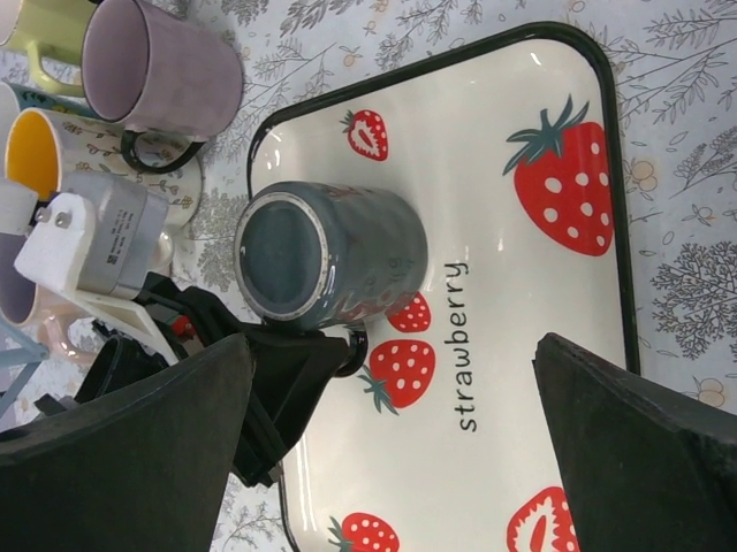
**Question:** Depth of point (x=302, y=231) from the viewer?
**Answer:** roughly 0.264 m

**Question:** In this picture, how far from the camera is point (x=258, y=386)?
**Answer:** roughly 0.252 m

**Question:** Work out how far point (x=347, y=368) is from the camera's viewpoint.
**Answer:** roughly 0.341 m

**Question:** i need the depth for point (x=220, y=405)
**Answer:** roughly 0.124 m

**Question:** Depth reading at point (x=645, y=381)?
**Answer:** roughly 0.099 m

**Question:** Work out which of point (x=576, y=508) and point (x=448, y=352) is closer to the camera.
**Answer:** point (x=576, y=508)

